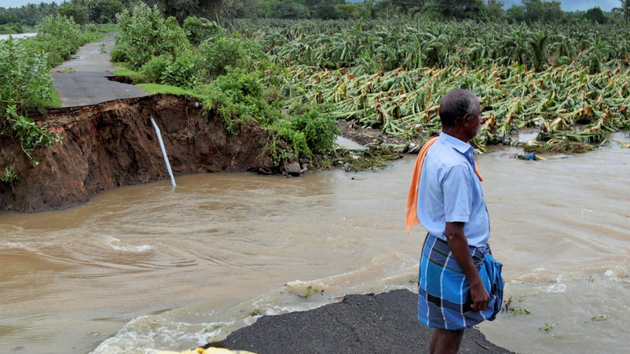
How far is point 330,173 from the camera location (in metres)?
11.5

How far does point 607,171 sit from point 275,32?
1023 inches

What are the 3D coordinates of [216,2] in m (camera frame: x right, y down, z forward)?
(-5.38, -9.65, 34.47)

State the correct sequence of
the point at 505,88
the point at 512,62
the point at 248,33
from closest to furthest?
the point at 505,88 → the point at 512,62 → the point at 248,33

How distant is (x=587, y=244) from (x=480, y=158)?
5.51 metres

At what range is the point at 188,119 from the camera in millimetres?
11069

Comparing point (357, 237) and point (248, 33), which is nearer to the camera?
point (357, 237)

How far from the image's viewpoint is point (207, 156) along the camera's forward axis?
11253 mm

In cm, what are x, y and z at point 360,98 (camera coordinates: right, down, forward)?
(130, -216, 1689)

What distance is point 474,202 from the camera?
3048 millimetres

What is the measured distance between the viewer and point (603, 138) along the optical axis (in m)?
14.5

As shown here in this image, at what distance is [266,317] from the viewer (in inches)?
205

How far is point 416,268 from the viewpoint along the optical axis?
657 centimetres

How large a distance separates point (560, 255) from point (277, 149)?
5767mm

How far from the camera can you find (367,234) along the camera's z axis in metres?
7.94

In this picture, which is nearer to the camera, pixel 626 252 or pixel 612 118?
pixel 626 252

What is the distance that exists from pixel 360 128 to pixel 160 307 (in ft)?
34.1

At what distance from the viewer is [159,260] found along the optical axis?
23.6 feet

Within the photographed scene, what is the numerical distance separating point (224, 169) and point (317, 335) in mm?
6938

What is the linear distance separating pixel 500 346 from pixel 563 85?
623 inches

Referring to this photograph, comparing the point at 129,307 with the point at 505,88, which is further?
the point at 505,88

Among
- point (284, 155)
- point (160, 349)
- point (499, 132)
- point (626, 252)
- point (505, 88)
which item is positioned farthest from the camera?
point (505, 88)

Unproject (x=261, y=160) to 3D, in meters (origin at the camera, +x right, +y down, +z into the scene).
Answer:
(-0.98, -0.29, 11.33)
